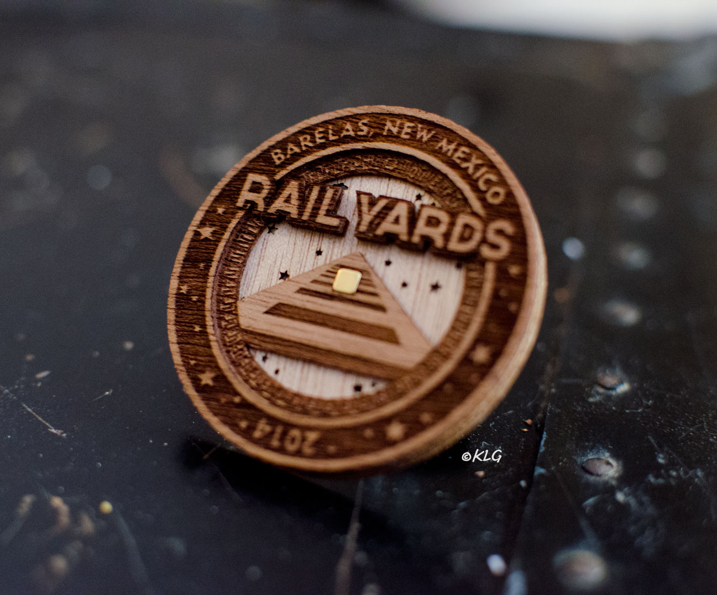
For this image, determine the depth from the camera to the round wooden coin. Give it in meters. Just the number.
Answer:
0.059
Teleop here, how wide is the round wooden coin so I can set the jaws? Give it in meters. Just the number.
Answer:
0.031
